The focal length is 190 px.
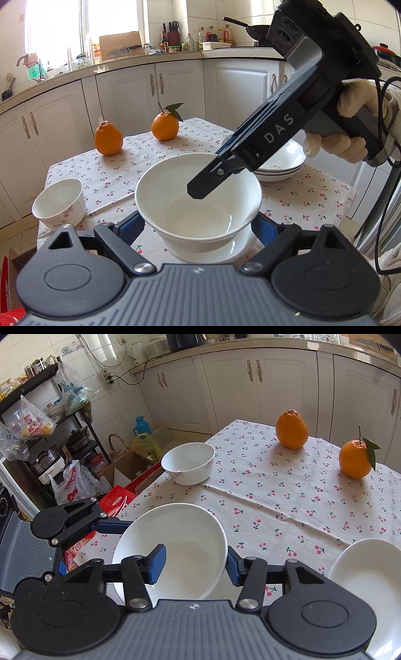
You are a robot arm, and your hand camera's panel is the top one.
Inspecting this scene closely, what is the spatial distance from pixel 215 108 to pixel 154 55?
58.1 cm

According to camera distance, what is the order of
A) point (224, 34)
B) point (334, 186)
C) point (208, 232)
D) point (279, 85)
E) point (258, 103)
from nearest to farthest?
point (208, 232)
point (334, 186)
point (279, 85)
point (258, 103)
point (224, 34)

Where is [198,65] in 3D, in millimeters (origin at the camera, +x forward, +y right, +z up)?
(1194, -5, 743)

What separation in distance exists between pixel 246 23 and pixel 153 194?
1.753m

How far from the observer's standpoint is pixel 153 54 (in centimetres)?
95.3

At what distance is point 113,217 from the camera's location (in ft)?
0.926

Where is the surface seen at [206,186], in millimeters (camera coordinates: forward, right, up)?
(132, 5, -13)

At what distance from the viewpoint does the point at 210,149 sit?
18.56 inches

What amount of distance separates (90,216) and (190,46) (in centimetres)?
147.7

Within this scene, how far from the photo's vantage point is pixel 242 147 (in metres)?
0.103

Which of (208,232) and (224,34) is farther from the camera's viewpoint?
(224,34)

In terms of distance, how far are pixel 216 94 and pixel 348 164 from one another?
3.137 ft

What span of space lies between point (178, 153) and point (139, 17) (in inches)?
63.54

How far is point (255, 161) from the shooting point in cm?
10.3

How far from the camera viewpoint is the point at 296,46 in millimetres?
123

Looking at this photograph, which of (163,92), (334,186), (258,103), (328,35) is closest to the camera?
(328,35)

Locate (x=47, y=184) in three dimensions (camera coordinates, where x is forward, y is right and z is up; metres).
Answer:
(0.365, -0.388, -0.041)

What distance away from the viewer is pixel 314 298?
1.48 inches

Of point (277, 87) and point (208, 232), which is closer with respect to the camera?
point (208, 232)

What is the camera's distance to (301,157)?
1.156 feet

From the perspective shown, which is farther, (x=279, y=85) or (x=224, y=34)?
(x=224, y=34)

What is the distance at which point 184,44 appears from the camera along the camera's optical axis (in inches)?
51.43

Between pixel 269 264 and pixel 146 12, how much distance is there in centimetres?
188.7
